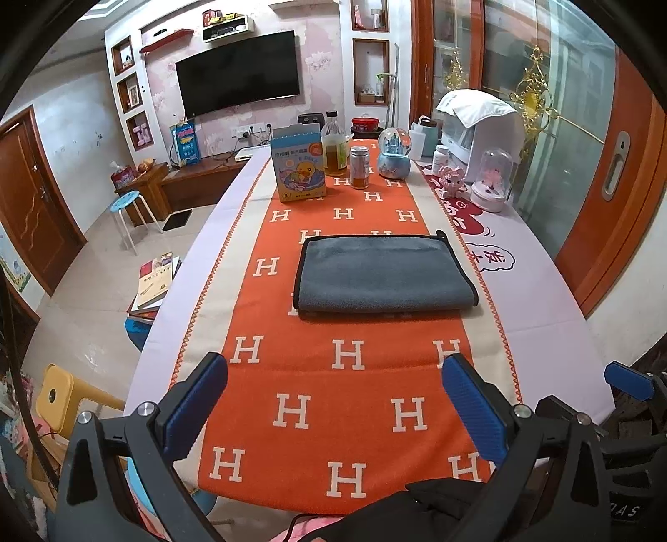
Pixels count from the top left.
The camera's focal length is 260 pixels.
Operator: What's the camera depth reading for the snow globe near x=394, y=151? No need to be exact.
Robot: 67 centimetres
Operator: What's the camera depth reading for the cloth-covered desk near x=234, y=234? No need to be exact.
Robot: 57 centimetres
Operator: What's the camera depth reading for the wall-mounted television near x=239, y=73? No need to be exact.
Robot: 154 centimetres
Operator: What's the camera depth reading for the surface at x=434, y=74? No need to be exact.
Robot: 107 centimetres
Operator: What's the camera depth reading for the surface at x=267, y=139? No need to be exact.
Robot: 209 centimetres
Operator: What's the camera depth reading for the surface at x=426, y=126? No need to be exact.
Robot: 77 centimetres
